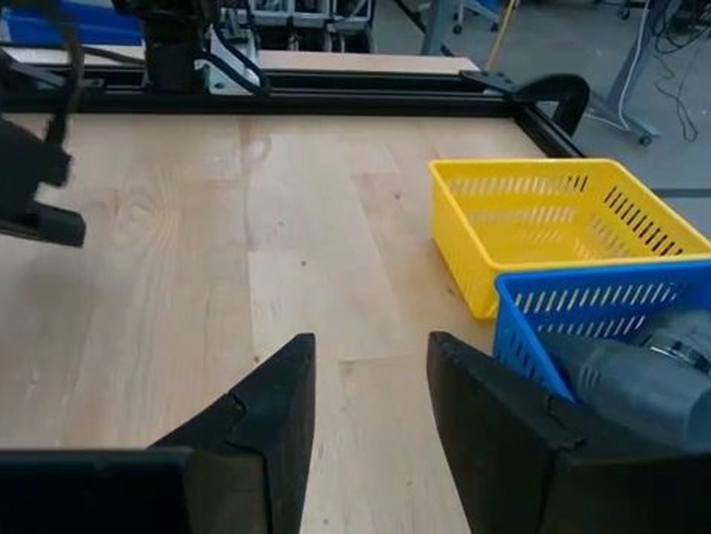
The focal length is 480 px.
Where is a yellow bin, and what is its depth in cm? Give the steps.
Position in the image: (531, 214)
Endpoints: (439, 245), (648, 189)
Size in the image = sqrt((648 - 439)^2 + (245 - 189)^2) = 216 px
Real size ≈ 15.2 cm
Distance from the camera = focal length * real size / size in the image = 480 * 15.2 / 216 = 33.8 cm
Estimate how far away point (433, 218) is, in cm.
34.7
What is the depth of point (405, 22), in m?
3.425
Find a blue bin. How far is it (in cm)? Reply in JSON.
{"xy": [596, 303], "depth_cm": 27.3}
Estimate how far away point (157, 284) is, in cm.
30.4
